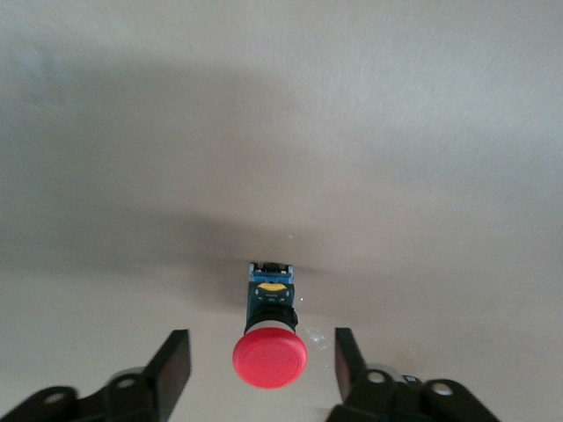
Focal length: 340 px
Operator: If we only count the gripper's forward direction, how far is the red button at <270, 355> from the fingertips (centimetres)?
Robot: Roughly 0.5 centimetres.
